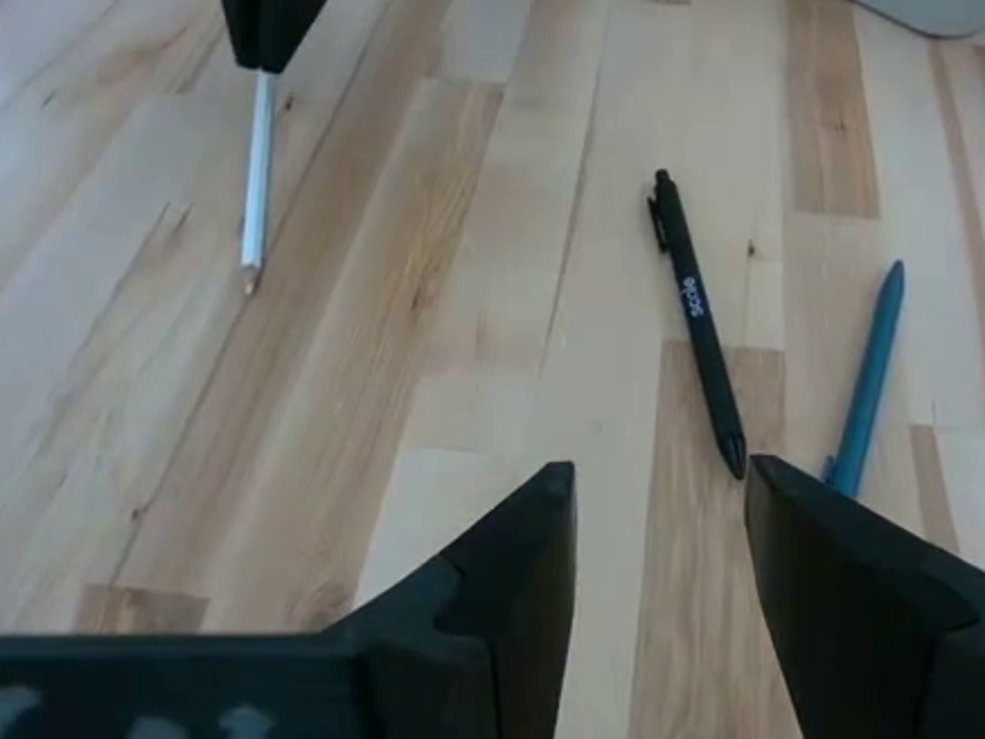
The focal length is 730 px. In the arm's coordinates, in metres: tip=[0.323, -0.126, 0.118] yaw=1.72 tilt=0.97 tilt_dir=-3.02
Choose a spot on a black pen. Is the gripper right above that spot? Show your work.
Black pen: pixel (695, 325)
Spot straight below the gripper: (608, 684)
Offset right in the image ≈ 0.034 m
Offset up in the image ≈ 0.125 m
Image right, in the arm's axes = (cos(yaw), sin(yaw)) = (cos(1.72), sin(1.72)) = (-0.149, 0.989)
Image up, in the arm's axes = (-sin(yaw), cos(yaw)) = (-0.989, -0.149)
Move = offset right × image right + offset up × image up = 0.034 × (-0.149, 0.989) + 0.125 × (-0.989, -0.149) = (-0.129, 0.015) m
Target = tip + move = (0.323, -0.126) + (-0.129, 0.015) = (0.194, -0.111) m
Distance to move = √((-0.129)² + 0.015²) = 0.130 m
Lined up (within 0.02 m)? 0.130 ≥ 0.02, so no
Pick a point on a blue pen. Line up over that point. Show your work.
Blue pen: pixel (866, 370)
Spot straight below the gripper: (608, 684)
Offset right in the image ≈ 0.097 m
Offset up in the image ≈ 0.107 m
Image right, in the arm's axes = (cos(yaw), sin(yaw)) = (cos(1.72), sin(1.72)) = (-0.149, 0.989)
Image up, in the arm's axes = (-sin(yaw), cos(yaw)) = (-0.989, -0.149)
Move = offset right × image right + offset up × image up = 0.097 × (-0.149, 0.989) + 0.107 × (-0.989, -0.149) = (-0.120, 0.080) m
Target = tip + move = (0.323, -0.126) + (-0.120, 0.080) = (0.203, -0.046) m
Distance to move = √((-0.120)² + 0.080²) = 0.144 m
Already lined up (within 0.02 m)? 0.144 ≥ 0.02, so no
